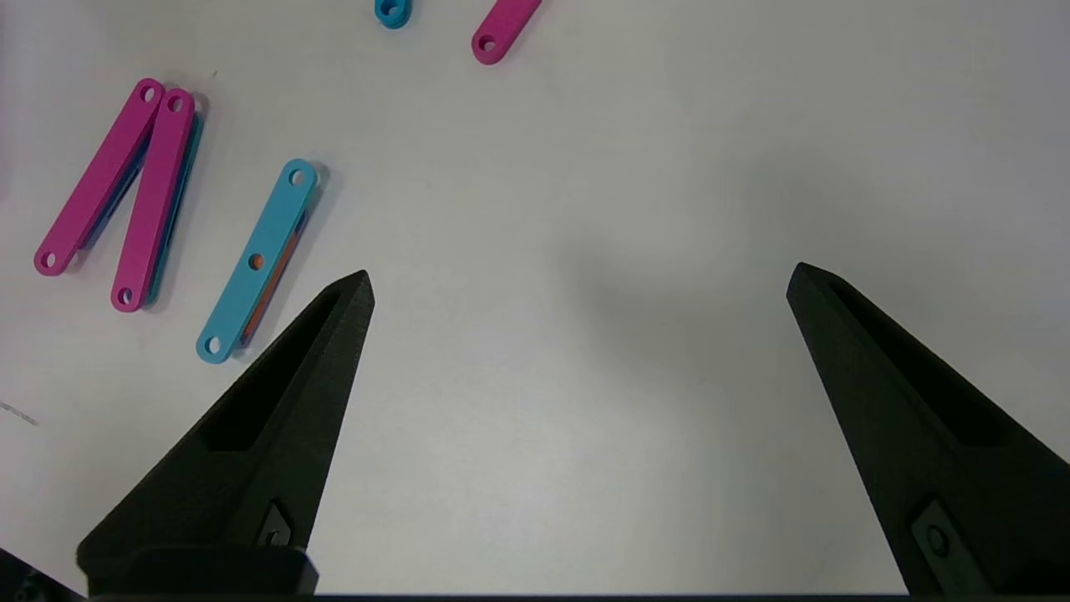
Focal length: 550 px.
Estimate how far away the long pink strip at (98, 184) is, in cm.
31.6
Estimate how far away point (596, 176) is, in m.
0.274
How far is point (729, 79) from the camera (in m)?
0.268
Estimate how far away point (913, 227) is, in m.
0.249
